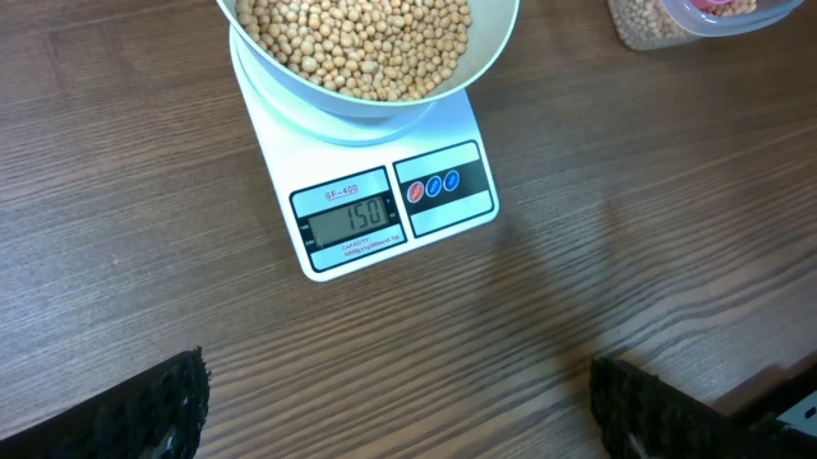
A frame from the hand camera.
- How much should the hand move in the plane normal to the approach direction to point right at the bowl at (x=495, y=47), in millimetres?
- 48 millimetres to the right and 63 millimetres up.
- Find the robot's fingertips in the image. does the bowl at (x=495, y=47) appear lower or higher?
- Higher.
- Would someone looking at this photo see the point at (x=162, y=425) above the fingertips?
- No.
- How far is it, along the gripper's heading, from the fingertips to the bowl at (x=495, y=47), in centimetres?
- 17.9 centimetres.
